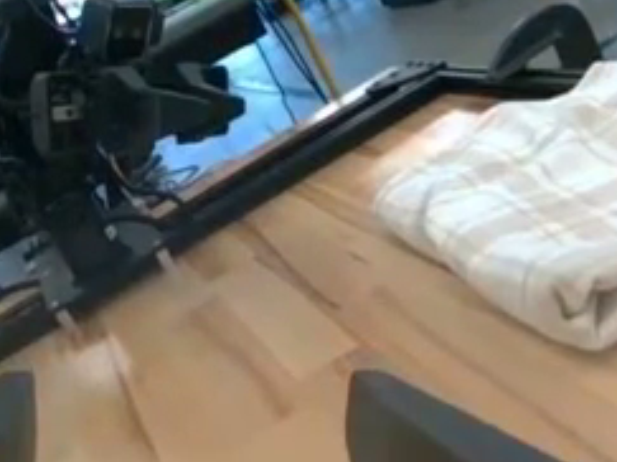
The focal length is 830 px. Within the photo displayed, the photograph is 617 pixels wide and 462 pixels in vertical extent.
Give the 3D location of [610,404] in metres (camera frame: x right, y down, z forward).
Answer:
(0.121, 0.073, 0.373)

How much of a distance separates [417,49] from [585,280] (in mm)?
4200

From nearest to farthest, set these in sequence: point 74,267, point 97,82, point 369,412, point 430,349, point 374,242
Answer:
point 369,412, point 430,349, point 97,82, point 374,242, point 74,267

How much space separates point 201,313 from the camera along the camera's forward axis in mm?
629

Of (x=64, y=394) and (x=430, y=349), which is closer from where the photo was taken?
(x=430, y=349)

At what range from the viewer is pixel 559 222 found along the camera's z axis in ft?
1.519

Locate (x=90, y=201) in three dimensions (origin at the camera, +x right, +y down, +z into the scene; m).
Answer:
(-0.201, -0.027, 0.738)

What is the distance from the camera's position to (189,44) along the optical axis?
105.8 centimetres

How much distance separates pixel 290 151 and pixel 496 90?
20.1cm

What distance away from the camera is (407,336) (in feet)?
1.581

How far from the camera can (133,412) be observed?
0.534m

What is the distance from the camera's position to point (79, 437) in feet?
1.743

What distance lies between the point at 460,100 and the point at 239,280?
0.285 m

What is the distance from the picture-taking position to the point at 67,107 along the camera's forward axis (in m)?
0.559

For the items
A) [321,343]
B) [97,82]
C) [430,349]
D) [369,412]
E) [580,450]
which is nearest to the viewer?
[369,412]

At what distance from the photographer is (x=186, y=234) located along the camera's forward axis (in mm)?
771

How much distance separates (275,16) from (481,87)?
1.680 ft

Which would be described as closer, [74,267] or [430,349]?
[430,349]

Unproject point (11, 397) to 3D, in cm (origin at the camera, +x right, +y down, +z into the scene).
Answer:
(-3.4, 1.9, 8.9)

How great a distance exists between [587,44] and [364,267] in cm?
32.0

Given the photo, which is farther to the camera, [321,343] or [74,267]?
[74,267]

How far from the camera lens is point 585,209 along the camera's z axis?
1.549 ft

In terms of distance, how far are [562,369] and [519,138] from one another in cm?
21.0
